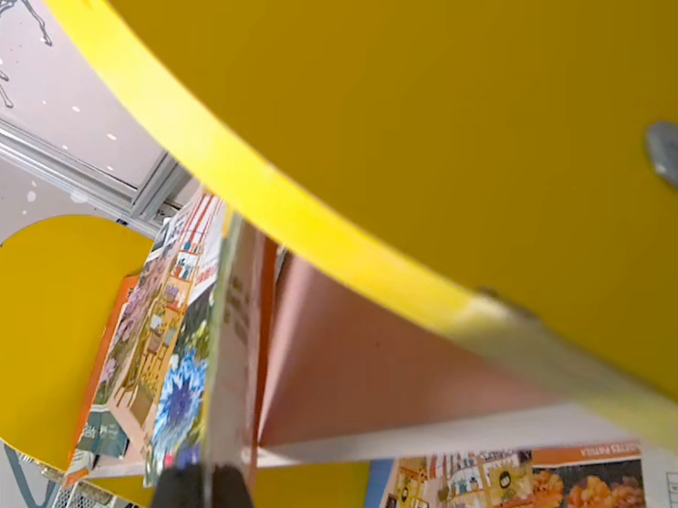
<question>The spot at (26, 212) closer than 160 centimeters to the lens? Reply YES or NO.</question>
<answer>YES.</answer>
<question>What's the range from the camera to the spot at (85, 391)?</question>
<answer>50.6 centimeters.</answer>
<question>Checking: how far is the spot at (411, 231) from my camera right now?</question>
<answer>7.8 centimeters.</answer>
